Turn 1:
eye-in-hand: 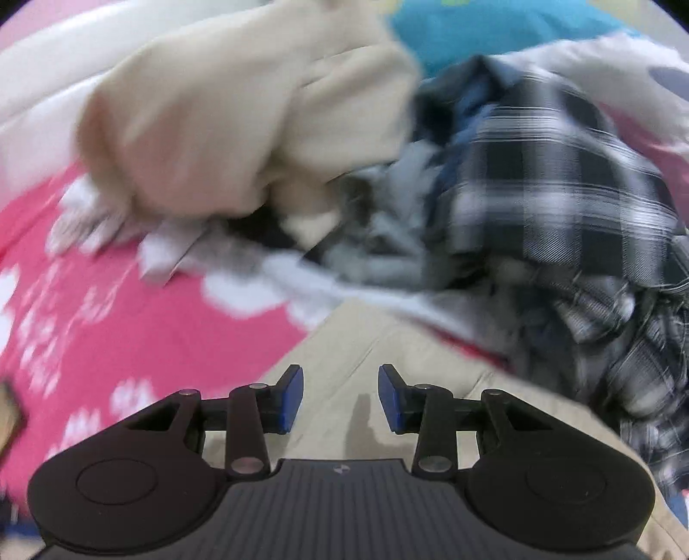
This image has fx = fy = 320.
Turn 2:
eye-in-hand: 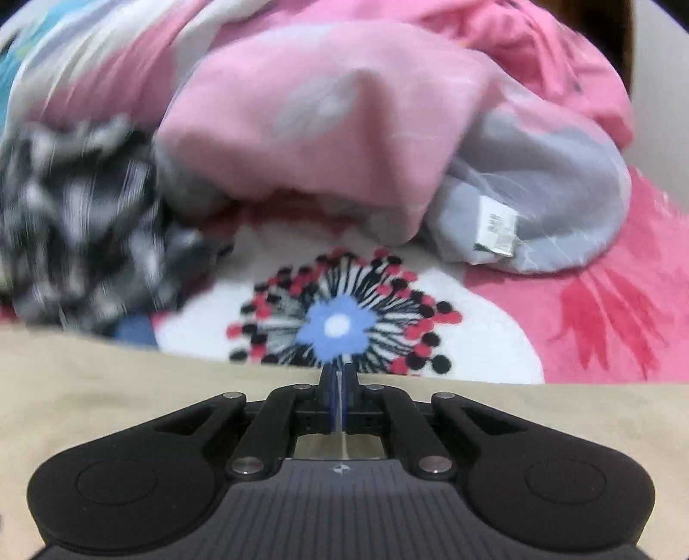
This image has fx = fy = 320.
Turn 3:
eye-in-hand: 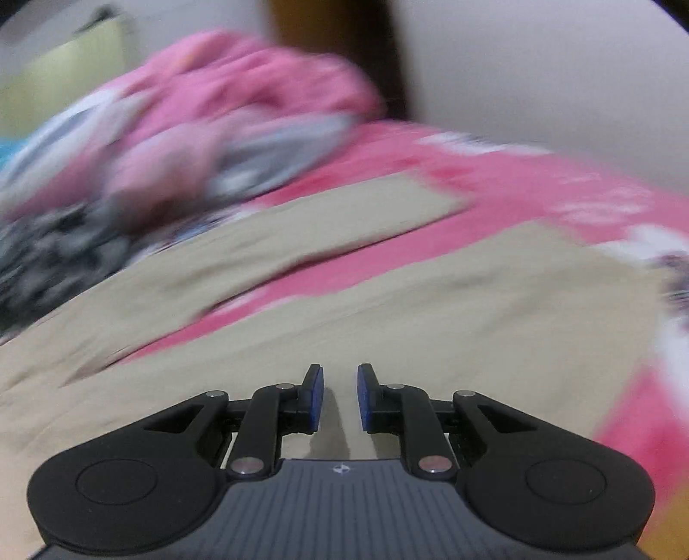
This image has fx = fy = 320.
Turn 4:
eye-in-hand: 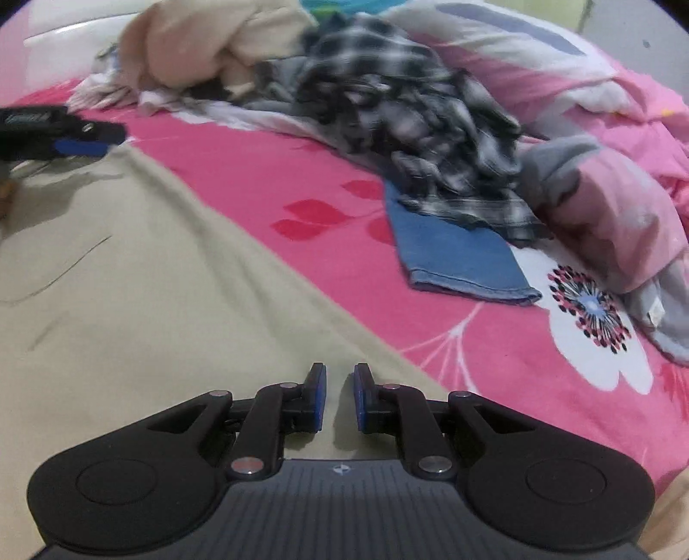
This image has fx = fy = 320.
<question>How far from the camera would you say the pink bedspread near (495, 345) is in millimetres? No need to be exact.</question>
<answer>211</answer>
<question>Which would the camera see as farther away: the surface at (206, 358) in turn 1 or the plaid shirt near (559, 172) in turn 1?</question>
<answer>surface at (206, 358) in turn 1</answer>
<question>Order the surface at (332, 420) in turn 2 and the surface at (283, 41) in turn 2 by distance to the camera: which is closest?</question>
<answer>surface at (332, 420) in turn 2</answer>
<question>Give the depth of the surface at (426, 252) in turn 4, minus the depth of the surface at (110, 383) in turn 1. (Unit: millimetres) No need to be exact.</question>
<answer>88</answer>
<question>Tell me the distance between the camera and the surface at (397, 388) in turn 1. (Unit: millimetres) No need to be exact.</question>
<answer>106</answer>
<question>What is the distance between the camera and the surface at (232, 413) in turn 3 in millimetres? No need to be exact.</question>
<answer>85</answer>
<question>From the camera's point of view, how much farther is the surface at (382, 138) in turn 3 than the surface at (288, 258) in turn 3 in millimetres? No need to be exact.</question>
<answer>390</answer>
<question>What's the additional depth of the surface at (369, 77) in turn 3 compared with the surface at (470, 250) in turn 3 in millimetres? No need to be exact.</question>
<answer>1938</answer>
